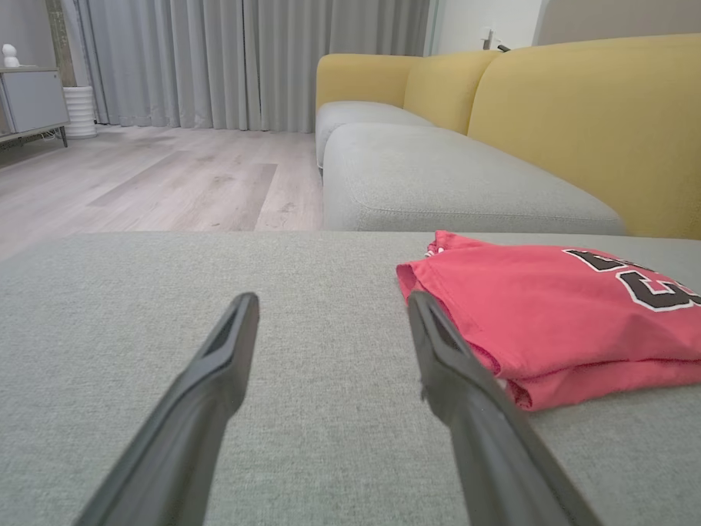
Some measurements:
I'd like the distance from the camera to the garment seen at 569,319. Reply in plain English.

Relative to the camera, the garment seen at 569,319 sits at a depth of 23.9 centimeters.

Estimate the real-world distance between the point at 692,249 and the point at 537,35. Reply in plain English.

A straight line from the point at 692,249 to the point at 537,35 would be 160.8 centimeters long.

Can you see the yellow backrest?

yes

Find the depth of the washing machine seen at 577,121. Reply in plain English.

This image doesn't seem to have a washing machine in it.

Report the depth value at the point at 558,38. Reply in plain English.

From the lens, the point at 558,38 is about 156.1 centimeters away.

